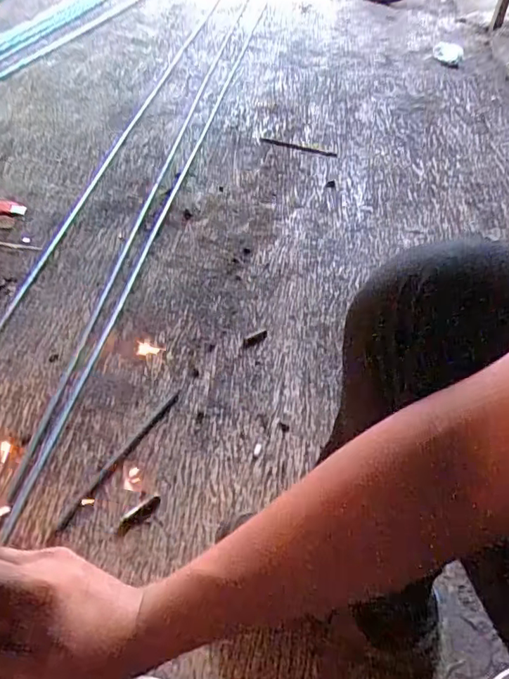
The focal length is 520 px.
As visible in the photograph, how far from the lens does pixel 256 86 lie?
1.78 meters

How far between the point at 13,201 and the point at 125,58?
1114 mm

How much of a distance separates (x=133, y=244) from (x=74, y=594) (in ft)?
3.12

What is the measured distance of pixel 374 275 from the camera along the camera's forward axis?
1108mm

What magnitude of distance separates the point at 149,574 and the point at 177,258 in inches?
25.59

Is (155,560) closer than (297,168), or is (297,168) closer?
(155,560)

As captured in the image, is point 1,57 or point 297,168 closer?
point 297,168

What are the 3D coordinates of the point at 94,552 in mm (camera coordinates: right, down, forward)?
(-205, 272, 668)

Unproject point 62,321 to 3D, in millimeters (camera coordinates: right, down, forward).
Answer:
(-358, -33, 973)

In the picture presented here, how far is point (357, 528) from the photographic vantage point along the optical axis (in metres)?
0.30

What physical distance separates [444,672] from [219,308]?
0.67 meters

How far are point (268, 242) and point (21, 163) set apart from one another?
751 millimetres

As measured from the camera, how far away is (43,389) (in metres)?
0.85

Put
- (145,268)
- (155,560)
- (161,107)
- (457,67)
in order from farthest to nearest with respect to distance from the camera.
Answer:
1. (457,67)
2. (161,107)
3. (145,268)
4. (155,560)

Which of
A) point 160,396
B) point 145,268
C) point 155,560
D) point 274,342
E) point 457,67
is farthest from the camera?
point 457,67

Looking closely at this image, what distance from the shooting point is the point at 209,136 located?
146.4 centimetres

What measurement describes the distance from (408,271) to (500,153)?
0.66 metres

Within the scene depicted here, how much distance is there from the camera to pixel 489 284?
47.38 inches

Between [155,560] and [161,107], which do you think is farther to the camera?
[161,107]

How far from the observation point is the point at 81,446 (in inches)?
30.65

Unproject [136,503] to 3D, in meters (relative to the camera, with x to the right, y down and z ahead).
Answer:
(-0.162, 0.226, 0.717)

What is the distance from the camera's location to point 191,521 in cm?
70.7

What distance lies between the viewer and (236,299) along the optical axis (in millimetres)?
1019
